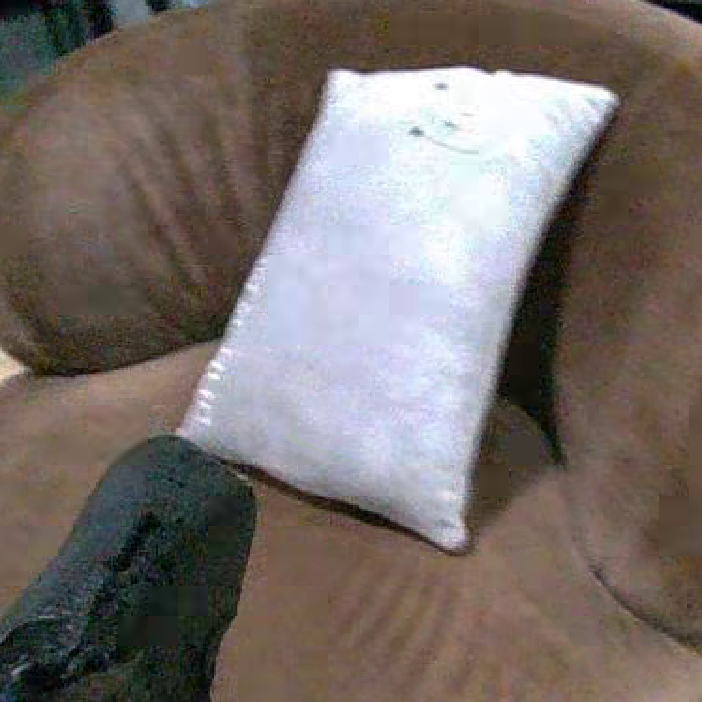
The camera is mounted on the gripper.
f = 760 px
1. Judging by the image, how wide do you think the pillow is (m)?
0.227 metres.
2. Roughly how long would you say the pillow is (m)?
0.386 metres.
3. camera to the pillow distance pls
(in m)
0.595 metres.
